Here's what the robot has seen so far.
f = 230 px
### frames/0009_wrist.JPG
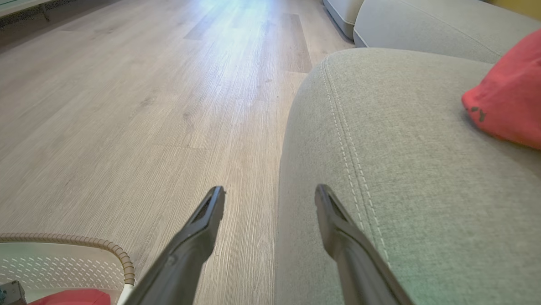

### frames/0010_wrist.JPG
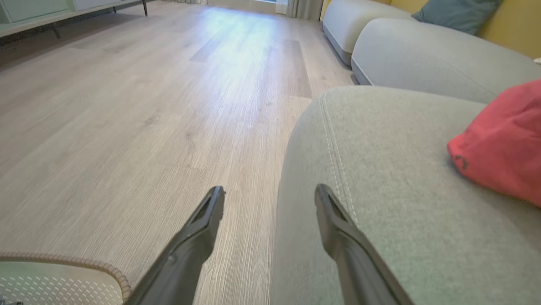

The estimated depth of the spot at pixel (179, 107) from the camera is 36 in.
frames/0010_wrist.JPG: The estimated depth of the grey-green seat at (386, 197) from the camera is 7 in.
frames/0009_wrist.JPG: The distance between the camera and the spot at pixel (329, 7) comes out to 73 in.
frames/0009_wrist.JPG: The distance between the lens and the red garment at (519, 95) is 5 in.
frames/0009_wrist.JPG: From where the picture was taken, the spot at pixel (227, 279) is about 16 in away.
